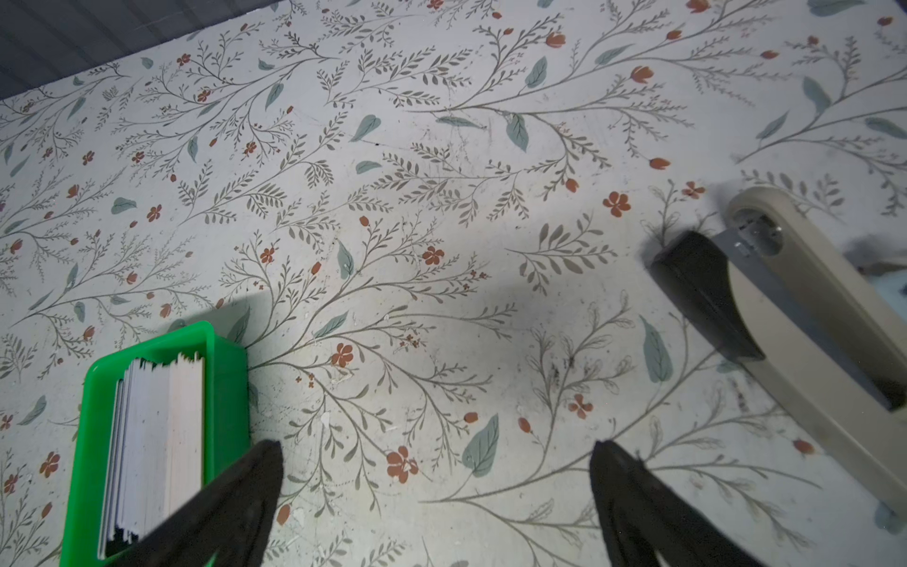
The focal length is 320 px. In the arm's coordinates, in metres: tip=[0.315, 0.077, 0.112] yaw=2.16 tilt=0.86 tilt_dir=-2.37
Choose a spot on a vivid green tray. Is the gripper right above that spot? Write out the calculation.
Vivid green tray: pixel (225, 373)
Spot straight below the gripper: (471, 434)
Gap right in the picture ≈ -0.153 m
Gap up in the picture ≈ 0.034 m
Picture right, in the arm's axes = (cos(yaw), sin(yaw)) = (cos(2.16), sin(2.16)) = (-0.556, 0.831)
Picture up, in the arm's axes = (-sin(yaw), cos(yaw)) = (-0.831, -0.556)
Move = gap right × picture right + gap up × picture up = -0.153 × (-0.556, 0.831) + 0.034 × (-0.831, -0.556) = (0.057, -0.146) m
Target = tip + move = (0.315, 0.077) + (0.057, -0.146) = (0.372, -0.069) m
Length of the move = √(0.057² + (-0.146)²) = 0.157 m
Lined up (within 0.02 m)? 0.157 ≥ 0.02, so no
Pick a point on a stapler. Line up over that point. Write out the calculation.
Stapler: pixel (785, 304)
Spot straight below the gripper: (471, 434)
Gap right in the picture ≈ 0.157 m
Gap up in the picture ≈ 0.056 m
Picture right, in the arm's axes = (cos(yaw), sin(yaw)) = (cos(2.16), sin(2.16)) = (-0.556, 0.831)
Picture up, in the arm's axes = (-sin(yaw), cos(yaw)) = (-0.831, -0.556)
Move = gap right × picture right + gap up × picture up = 0.157 × (-0.556, 0.831) + 0.056 × (-0.831, -0.556) = (-0.134, 0.099) m
Target = tip + move = (0.315, 0.077) + (-0.134, 0.099) = (0.181, 0.176) m
Length of the move = √((-0.134)² + 0.099²) = 0.167 m
Lined up before the move (within 0.02 m)? 0.167 ≥ 0.02, so no
